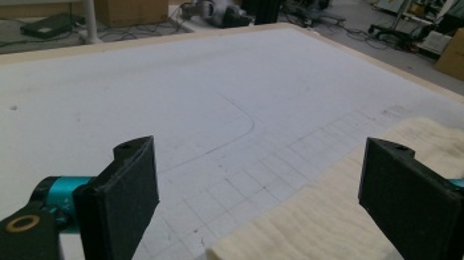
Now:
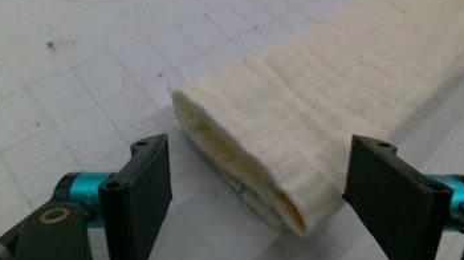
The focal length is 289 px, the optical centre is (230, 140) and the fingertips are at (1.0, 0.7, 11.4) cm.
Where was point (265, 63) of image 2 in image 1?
[270, 223]
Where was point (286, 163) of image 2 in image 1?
out of view
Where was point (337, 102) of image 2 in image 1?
[326, 251]
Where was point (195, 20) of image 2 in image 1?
[219, 184]
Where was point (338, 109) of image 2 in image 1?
[327, 256]
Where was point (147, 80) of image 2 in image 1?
[187, 235]
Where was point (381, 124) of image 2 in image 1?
out of view
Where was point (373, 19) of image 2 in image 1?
[349, 181]
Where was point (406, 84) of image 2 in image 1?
[377, 235]
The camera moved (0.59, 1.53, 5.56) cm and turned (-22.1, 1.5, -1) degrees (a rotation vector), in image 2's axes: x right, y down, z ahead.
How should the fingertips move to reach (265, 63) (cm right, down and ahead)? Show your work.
Match in image 1: (270, 223)
Lens distortion: small
Without the rotation = (270, 223) rotated by (22.1, -1.5, 1) degrees = (261, 110)
Parallax in y = 110 − 63 = 47 px
Pixels from centre = 110 − 140 = -30 px
Depth = (focal length × move down − pixels from centre × move ahead) / parallax = (289 × 1.53 − (-30) × 5.56) / 47 = (442.17 − (-166.8)) / 47 = 608.97 / 47 = 13.0 cm
Right of the camera = (x − centre x) × depth / focal length = (265 − 230) × 13.0 / 289 = 1.6 cm
Down from the camera = (y − centre y) × depth / focal length = (63 − 140) × 13.0 / 289 = -3.5 cm
Offset = (right, down, depth) − fingertips = (1.6, -3.5, 13.0) − (1.0, 0.7, 11.4) = (0.6, -4.2, 1.6) cm
Between the fingers? no
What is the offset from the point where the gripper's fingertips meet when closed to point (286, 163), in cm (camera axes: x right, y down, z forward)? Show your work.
Match in image 1: out of view, so can't triangulate
Depth ≈ 10.4 cm
Right of the camera = (x − centre x) × depth / focal length = (286 − 230) × 10.4 / 289 = 2.0 cm
Down from the camera = (y − centre y) × depth / focal length = (163 − 140) × 10.4 / 289 = 0.8 cm
Offset = (right, down, depth) − fingertips = (2.0, 0.8, 10.4) − (1.0, 0.7, 11.4) = (1.0, 0.1, -1.0) cm
Between the fingers? yes
